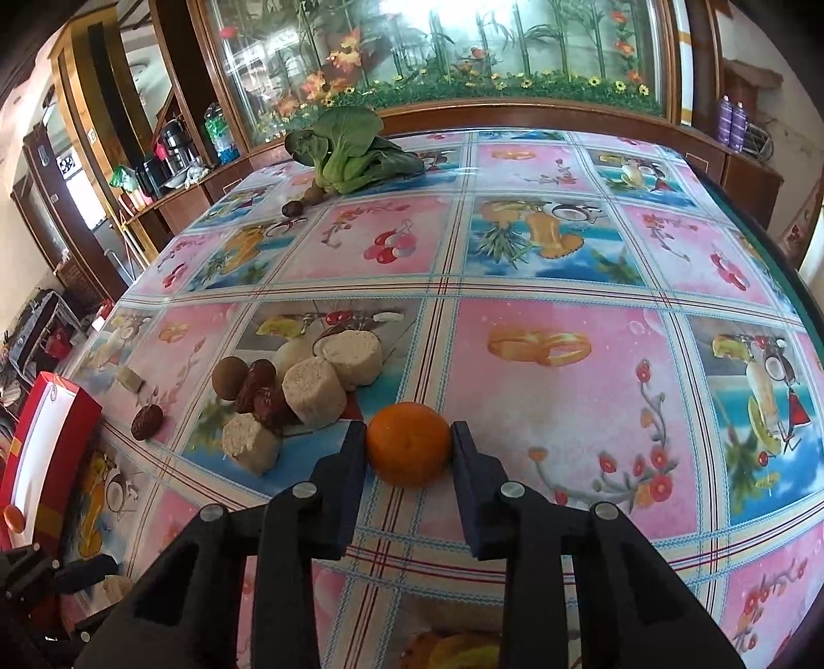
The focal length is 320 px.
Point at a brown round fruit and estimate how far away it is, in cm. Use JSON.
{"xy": [230, 372], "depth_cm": 15.0}
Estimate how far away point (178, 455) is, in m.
0.141
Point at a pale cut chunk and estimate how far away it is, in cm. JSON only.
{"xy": [313, 391], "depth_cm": 12.3}
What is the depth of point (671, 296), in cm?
14.5
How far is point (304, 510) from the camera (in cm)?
7.0
